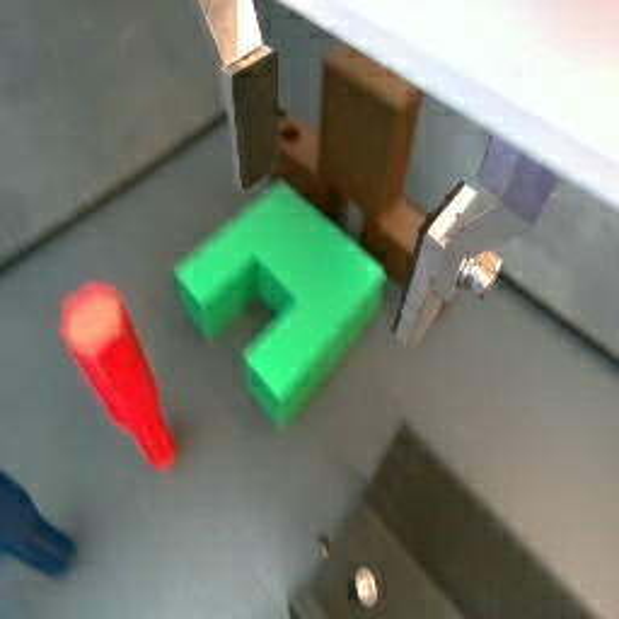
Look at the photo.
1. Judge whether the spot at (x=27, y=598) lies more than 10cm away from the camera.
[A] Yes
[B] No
A
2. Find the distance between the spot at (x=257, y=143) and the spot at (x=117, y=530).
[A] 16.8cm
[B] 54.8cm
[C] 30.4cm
A
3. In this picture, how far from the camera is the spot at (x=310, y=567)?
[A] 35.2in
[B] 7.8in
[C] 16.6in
B
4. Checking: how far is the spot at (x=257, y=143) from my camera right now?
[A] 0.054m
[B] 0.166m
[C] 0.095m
B
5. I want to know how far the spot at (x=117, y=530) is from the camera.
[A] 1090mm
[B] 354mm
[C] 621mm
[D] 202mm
D
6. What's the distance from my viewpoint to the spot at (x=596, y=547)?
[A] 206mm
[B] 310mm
A
